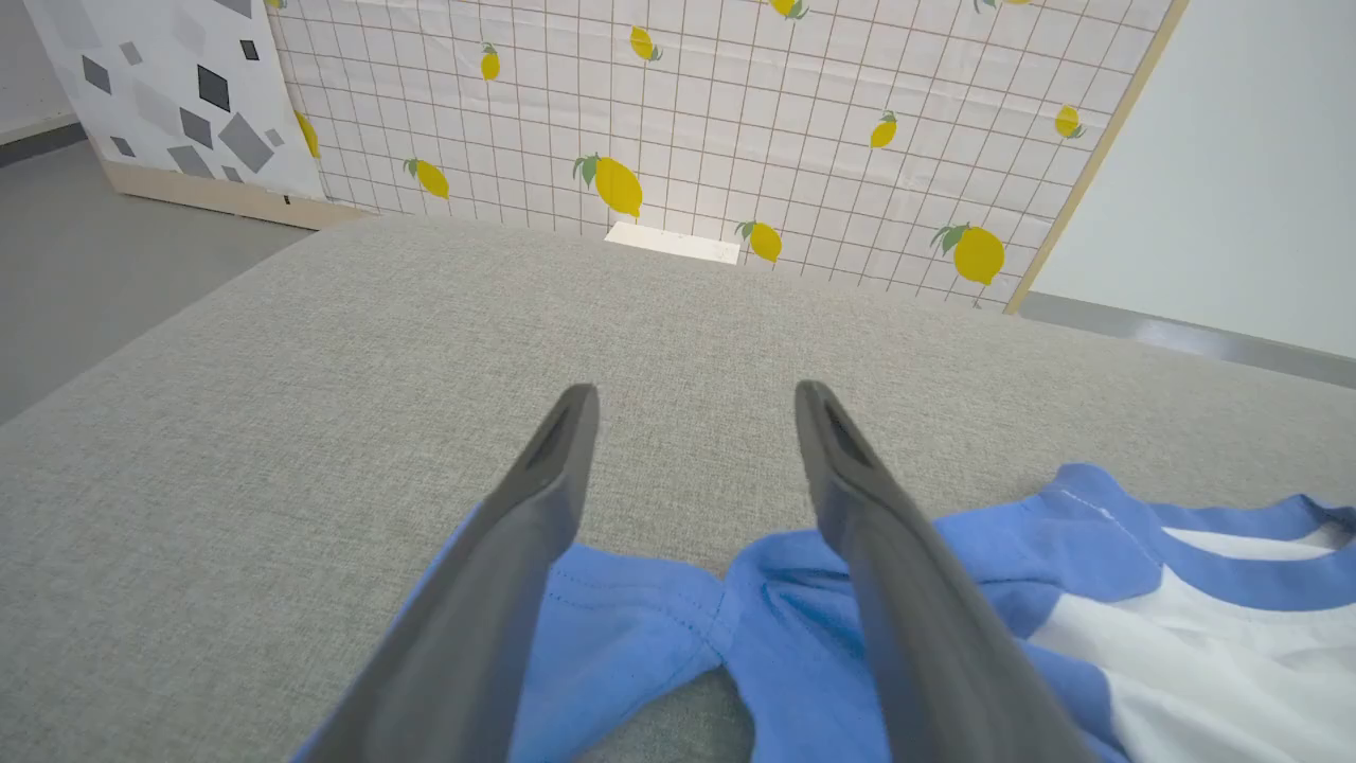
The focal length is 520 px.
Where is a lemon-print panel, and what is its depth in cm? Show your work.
Position in the image: (689, 107)
Endpoints: (321, 155), (1103, 155)
Size in the image = 1103 - 321 = 782 px
Real size ≈ 126.7 cm
Depth = focal length · real size / size in the image = 520 · 126.7 / 782 = 84.3 cm
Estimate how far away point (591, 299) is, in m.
0.311
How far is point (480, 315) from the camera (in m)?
0.286
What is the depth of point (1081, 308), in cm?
103.9
